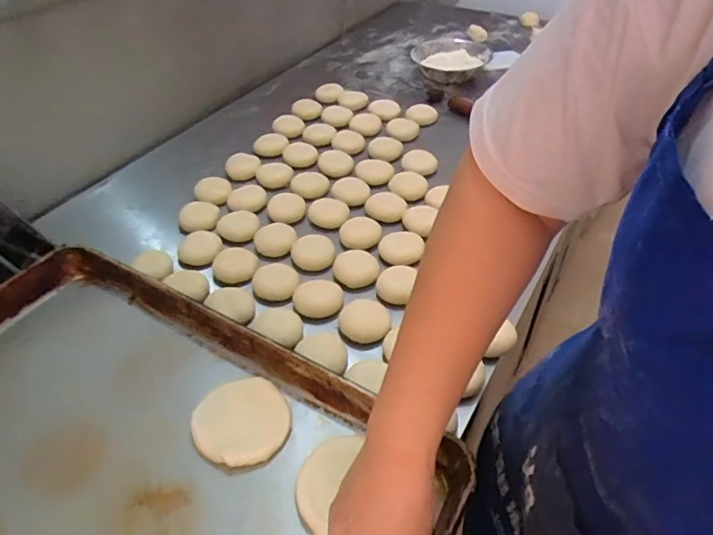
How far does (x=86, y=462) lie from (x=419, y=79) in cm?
105.4

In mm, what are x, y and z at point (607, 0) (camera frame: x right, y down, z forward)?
(121, -129, 238)

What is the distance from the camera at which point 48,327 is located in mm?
635

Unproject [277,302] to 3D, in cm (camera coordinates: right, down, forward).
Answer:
(-11.3, 5.0, 70.4)

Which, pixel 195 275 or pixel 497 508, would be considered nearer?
pixel 497 508

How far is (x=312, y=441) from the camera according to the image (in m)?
0.51

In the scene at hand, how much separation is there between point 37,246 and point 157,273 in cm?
19.4

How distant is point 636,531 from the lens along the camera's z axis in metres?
0.28

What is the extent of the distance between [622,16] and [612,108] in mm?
43

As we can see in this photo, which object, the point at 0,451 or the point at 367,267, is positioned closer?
the point at 0,451

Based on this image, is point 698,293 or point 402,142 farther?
point 402,142

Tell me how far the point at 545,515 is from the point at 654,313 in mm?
260

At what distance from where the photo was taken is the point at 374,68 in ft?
4.07

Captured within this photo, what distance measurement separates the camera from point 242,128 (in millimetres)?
1144

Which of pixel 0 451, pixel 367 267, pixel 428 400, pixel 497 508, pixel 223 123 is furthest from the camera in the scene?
pixel 223 123

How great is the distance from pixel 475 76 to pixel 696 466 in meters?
1.12

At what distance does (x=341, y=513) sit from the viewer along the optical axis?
1.226 feet

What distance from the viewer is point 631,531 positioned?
28.9cm

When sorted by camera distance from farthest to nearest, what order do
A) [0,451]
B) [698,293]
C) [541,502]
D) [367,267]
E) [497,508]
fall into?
[367,267] > [497,508] > [0,451] > [541,502] > [698,293]

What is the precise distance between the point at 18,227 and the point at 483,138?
0.72 metres

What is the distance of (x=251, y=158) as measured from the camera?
948 millimetres

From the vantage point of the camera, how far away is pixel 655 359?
0.623ft

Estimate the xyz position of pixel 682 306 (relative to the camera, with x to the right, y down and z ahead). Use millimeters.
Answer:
(116, 14, 176)
